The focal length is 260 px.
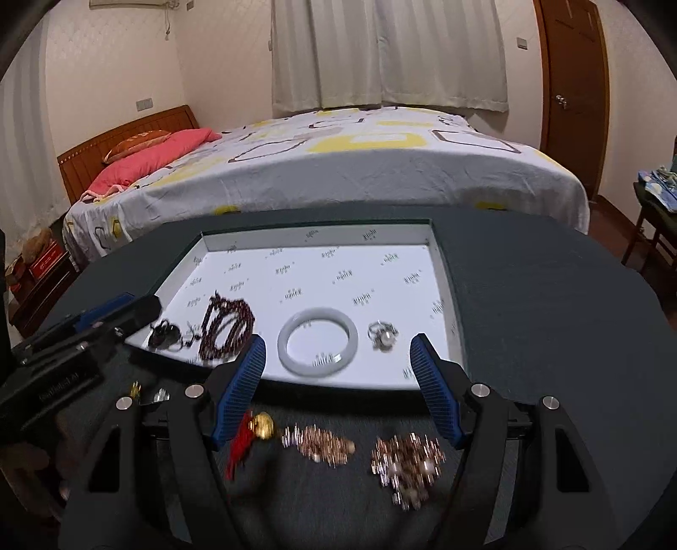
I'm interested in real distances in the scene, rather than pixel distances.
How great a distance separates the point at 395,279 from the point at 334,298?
0.222 ft

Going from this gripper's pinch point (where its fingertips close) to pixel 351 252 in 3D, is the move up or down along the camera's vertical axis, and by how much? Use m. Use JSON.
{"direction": "up", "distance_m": 0.061}

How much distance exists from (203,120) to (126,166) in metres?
1.205

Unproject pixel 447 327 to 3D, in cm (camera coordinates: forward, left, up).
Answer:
(20.9, -9.4, -4.7)

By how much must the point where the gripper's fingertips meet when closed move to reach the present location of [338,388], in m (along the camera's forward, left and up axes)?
(0.021, 0.001, -0.035)

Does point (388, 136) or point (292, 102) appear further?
point (292, 102)

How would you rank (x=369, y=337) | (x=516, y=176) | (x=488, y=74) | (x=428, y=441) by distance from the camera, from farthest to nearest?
(x=488, y=74), (x=516, y=176), (x=369, y=337), (x=428, y=441)

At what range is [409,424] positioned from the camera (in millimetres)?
155

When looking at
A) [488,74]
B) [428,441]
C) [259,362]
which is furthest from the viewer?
[488,74]

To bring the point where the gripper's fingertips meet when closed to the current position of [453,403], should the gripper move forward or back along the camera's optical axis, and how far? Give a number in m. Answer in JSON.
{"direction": "back", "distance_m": 0.060}

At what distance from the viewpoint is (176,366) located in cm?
18.8

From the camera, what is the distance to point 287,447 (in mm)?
151

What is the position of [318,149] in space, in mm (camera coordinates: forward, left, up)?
(506, 42, 258)

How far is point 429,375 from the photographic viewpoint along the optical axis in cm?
9.0

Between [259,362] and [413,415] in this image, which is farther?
[413,415]

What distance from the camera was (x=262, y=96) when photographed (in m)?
1.610

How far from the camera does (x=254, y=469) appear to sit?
0.137 metres

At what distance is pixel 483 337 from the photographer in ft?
0.663

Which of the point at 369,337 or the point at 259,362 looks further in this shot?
the point at 369,337

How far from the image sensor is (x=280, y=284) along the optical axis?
0.288 metres

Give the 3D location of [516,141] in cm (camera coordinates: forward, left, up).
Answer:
(143.8, -133.6, 98.6)

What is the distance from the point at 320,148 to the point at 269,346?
45.0 cm

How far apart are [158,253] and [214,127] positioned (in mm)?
1967

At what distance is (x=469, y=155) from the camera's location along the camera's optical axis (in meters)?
0.410

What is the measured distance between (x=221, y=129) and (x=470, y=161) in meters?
2.122

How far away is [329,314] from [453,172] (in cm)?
37.2

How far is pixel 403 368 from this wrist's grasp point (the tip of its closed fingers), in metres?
0.087
